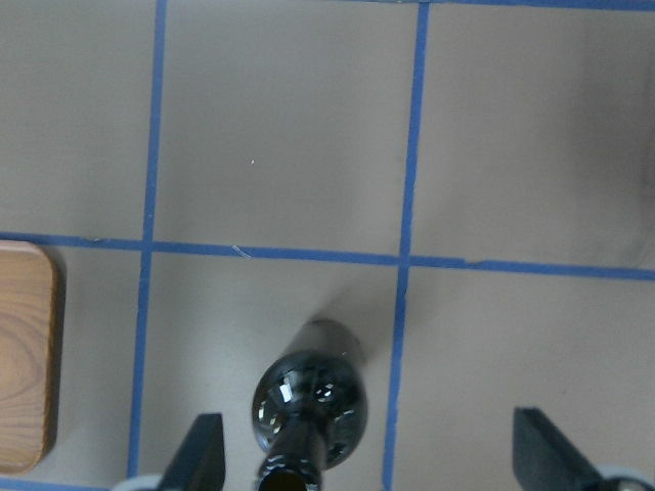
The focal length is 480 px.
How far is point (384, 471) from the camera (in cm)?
44.0
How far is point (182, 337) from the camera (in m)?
0.452
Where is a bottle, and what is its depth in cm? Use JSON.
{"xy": [310, 396], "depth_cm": 27.3}
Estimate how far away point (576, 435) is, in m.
0.429
